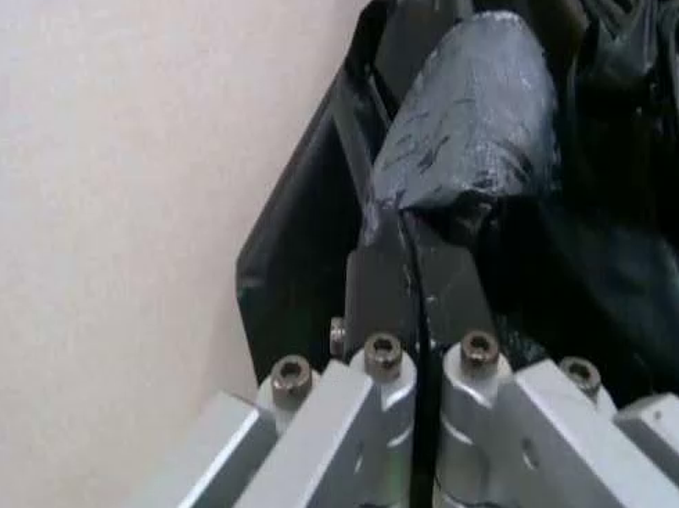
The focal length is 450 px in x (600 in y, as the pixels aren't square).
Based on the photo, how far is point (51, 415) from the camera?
25.3 cm

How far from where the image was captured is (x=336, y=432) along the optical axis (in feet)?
0.241

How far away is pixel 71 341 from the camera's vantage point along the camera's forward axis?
24.6 centimetres

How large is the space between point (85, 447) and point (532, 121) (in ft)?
0.875

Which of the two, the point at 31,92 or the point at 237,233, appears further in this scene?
the point at 237,233

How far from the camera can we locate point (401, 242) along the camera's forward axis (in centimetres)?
12.2

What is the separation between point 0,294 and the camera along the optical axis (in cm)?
23.0

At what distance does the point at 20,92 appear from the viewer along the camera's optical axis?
211 millimetres

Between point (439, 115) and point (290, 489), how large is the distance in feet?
0.319

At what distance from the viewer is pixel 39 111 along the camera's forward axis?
21.5cm

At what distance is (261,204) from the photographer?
0.258 meters

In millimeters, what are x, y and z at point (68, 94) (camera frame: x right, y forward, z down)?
(-129, 217, -57)

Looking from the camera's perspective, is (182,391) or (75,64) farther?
(182,391)

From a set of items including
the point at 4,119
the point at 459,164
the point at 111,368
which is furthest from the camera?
the point at 111,368

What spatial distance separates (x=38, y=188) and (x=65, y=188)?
0.012 m

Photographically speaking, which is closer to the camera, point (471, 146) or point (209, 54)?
point (471, 146)

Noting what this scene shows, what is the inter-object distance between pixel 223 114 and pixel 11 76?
9.4 cm

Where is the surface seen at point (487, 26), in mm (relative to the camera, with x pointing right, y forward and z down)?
(48, 141, -55)

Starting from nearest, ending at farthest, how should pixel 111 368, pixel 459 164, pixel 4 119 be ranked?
1. pixel 459 164
2. pixel 4 119
3. pixel 111 368

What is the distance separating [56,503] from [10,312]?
91mm

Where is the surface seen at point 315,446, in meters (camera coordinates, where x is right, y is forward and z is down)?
(-0.004, 0.072, 0.023)

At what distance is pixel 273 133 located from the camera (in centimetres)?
25.0

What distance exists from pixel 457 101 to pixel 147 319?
19.8cm
